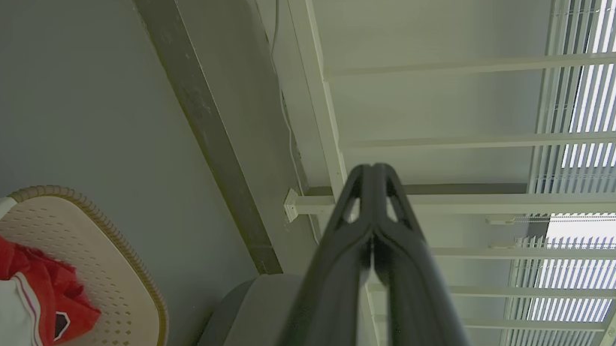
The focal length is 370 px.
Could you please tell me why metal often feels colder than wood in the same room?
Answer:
Metal conducts heat away from your hand faster than wood does.
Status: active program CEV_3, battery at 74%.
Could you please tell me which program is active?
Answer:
CEV_3
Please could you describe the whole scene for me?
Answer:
The view is turned on its side, with a grey floor on the left meeting a pale wall along a skirting board. A light-coloured frame with several bars stands in front of the wall and blinds, and a cable runs down near it. A dark gripper reaches into the middle of the view, and a perforated container holding cloth sits at the lower left.
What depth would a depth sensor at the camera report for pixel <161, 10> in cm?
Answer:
63.9 centimetres.
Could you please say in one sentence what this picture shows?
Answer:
It shows a tilted view of a room, with a dark gripper in front, a beige container of red and white fabric at the lower left, and pale bars and window blinds on the right.
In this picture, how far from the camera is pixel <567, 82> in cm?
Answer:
79.4 centimetres.
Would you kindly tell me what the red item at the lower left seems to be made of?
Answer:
It seems to be made of fabric.
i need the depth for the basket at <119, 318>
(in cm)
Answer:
51.0 centimetres.
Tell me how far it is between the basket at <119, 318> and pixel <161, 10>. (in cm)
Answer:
48.1 centimetres.
